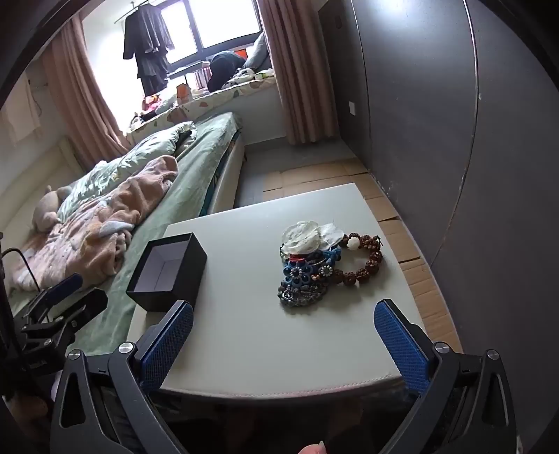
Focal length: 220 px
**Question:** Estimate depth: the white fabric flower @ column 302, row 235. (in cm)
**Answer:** Somewhere near 31.2cm.

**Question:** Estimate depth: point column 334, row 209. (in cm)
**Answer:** Somewhere near 37.0cm.

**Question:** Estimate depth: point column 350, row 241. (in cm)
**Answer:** Somewhere near 28.2cm.

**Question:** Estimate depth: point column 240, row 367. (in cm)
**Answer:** Somewhere near 21.6cm.

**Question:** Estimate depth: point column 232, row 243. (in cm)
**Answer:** Somewhere near 37.1cm.

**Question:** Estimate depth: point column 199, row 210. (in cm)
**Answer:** Somewhere near 66.2cm.

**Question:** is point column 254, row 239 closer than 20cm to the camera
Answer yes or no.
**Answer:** No

